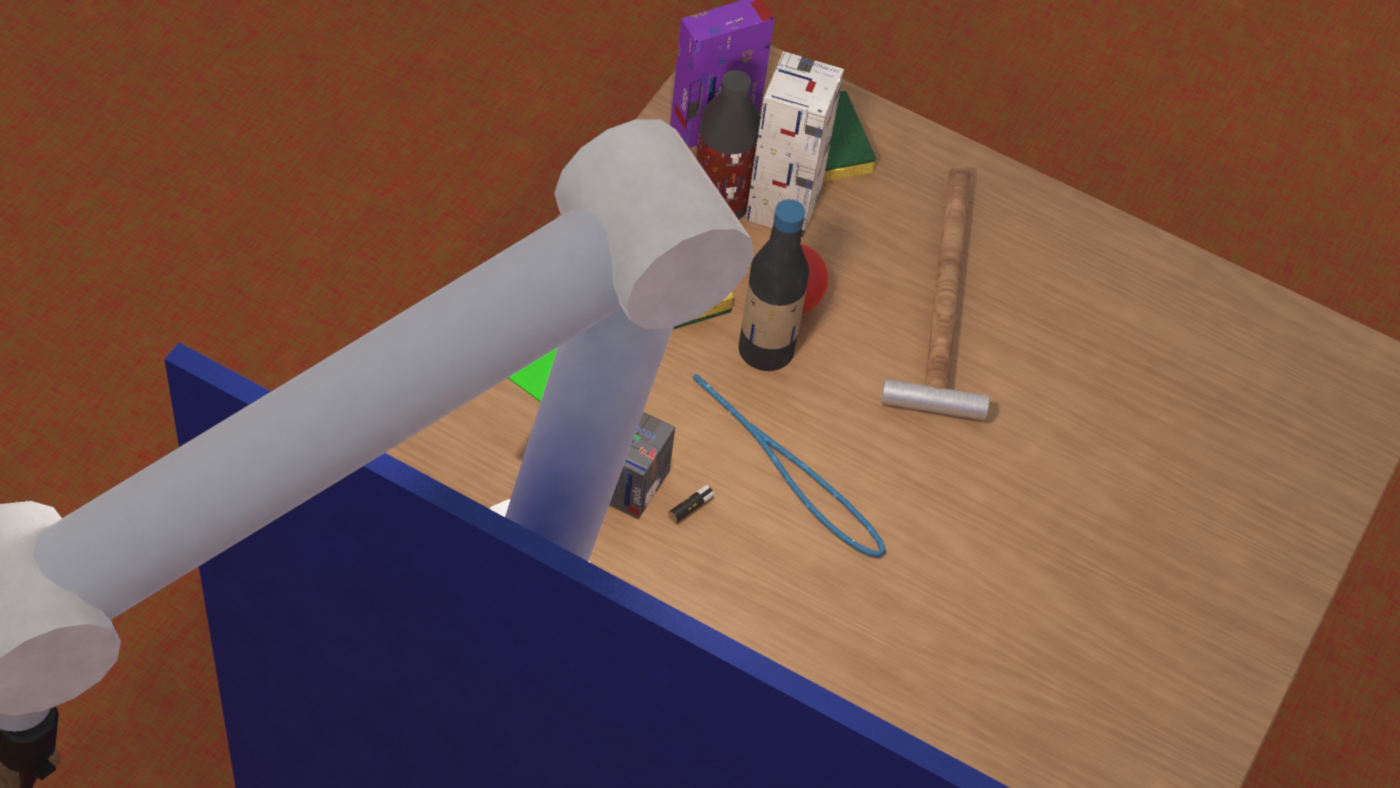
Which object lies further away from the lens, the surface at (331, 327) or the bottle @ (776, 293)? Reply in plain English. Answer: For the surface at (331, 327) versus the bottle @ (776, 293), the deeper object is the surface at (331, 327).
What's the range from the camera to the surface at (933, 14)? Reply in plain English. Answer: Seen from the camera, the surface at (933, 14) lies at a depth of 390 cm.
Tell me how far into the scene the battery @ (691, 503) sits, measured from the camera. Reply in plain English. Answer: The distance between the lens and the battery @ (691, 503) is 250 cm.
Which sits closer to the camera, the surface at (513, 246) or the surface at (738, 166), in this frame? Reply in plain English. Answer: In this photo, of the surface at (513, 246) and the surface at (738, 166), the one closer to the camera is the surface at (513, 246).
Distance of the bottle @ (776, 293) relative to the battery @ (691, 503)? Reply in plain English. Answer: The battery @ (691, 503) and the bottle @ (776, 293) are 23 cm apart.
